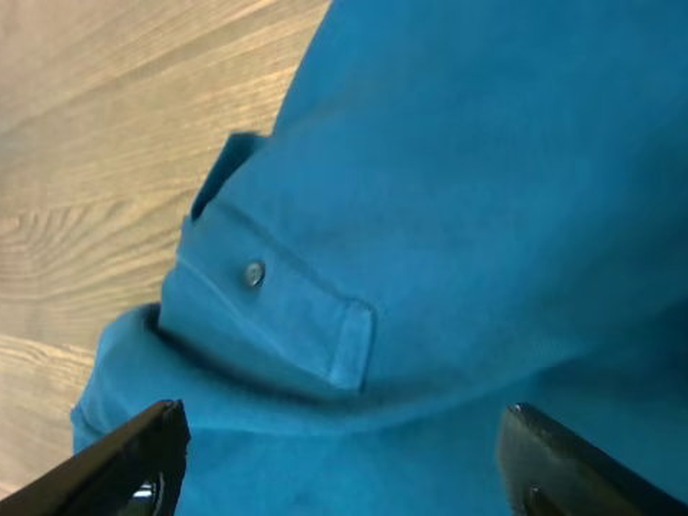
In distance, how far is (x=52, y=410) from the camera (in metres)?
0.437

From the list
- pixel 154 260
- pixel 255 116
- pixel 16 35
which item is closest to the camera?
pixel 255 116

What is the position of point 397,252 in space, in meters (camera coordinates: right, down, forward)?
(0.019, -0.002, 0.161)

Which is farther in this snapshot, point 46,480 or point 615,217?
point 615,217

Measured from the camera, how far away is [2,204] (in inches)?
18.58

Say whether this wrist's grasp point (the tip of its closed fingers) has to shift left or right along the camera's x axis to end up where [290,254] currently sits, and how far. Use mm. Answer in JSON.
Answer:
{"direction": "left", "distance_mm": 21}

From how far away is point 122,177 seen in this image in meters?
0.346

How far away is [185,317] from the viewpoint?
0.236 metres

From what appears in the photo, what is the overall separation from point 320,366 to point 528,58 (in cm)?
12.6

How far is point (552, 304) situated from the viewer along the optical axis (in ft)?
0.455

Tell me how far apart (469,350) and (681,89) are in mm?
94

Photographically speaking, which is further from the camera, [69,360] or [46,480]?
[69,360]

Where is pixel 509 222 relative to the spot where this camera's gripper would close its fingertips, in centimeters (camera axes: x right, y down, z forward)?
(5.1, -4.5, 4.8)

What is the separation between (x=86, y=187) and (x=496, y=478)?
0.367 meters

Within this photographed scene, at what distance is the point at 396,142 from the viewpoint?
16.3 cm

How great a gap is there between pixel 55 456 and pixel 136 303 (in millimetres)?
219

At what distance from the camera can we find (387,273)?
0.163 m

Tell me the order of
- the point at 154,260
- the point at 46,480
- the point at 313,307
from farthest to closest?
the point at 154,260 > the point at 313,307 > the point at 46,480

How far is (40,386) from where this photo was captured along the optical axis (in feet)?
1.471

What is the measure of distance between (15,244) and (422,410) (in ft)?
1.551

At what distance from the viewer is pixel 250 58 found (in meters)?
0.265

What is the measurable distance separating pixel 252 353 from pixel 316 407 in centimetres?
4.3

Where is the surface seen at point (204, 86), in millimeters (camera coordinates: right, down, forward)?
(-87, -107, 288)

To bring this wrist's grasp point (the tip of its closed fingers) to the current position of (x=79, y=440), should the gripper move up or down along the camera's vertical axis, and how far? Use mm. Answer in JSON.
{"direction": "down", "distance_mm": 96}

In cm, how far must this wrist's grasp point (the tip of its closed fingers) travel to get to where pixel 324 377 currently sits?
8.1

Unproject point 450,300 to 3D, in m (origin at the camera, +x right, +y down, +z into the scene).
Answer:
(0.035, 0.014, 0.152)

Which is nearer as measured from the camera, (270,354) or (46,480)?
(46,480)
